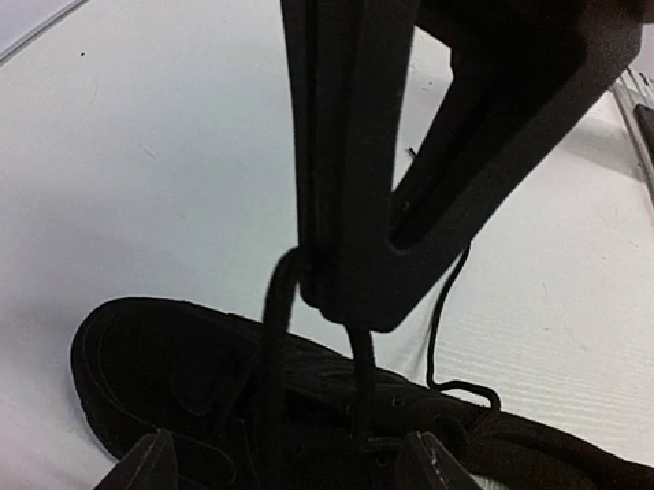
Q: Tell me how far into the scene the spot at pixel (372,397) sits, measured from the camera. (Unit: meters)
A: 0.153 meters
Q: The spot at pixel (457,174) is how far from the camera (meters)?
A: 0.078 meters
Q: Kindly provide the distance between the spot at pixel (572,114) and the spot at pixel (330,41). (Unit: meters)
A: 0.046 meters
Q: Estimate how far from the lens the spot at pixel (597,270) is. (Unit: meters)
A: 0.340 meters
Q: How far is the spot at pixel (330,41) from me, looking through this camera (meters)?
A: 0.061 meters
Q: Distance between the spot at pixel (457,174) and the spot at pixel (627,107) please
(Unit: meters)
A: 0.605 meters
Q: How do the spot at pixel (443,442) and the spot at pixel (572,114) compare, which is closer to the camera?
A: The spot at pixel (572,114)
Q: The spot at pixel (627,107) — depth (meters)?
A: 0.518 meters
